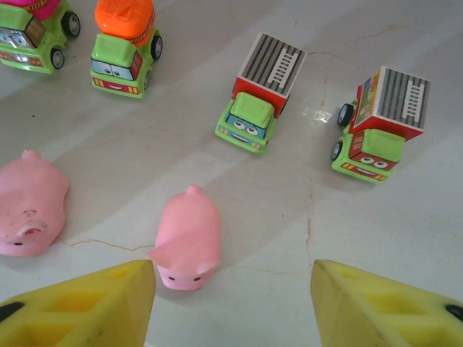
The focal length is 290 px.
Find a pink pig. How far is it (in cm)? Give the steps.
Pixel: (188, 238)
Edges: (173, 289), (206, 196)
Apparent size = √((206 − 173)² + (289 − 196)²) = 99 px
Physical size ≈ 4.5 cm
Distance = focal length × physical size ÷ apparent size = 290 × 4.5 ÷ 99 = 13.2 cm
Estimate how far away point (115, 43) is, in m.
0.139
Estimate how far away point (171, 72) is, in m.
0.170
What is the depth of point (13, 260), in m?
0.143
